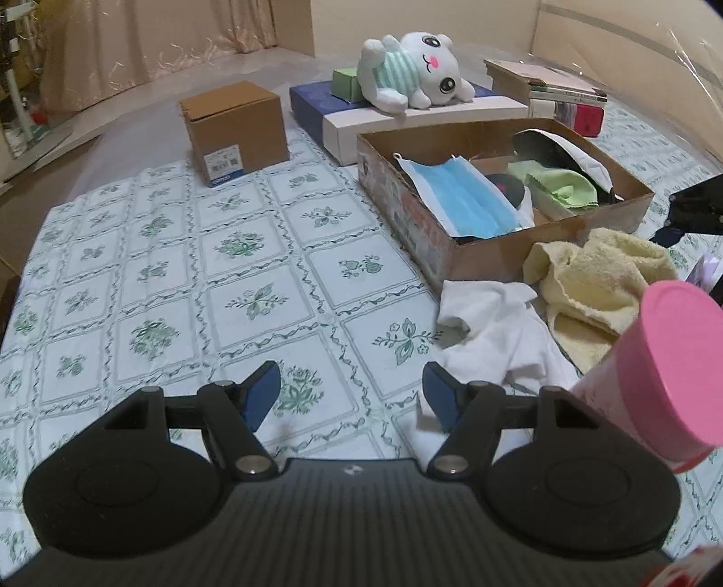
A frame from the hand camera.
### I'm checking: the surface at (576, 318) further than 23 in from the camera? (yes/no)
No.

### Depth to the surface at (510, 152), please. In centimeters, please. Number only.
44.1

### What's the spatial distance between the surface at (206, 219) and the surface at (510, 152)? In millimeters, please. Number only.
435

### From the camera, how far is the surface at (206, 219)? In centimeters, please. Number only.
36.8

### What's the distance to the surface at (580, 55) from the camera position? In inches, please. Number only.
41.9

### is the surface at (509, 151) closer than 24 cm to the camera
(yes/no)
No.

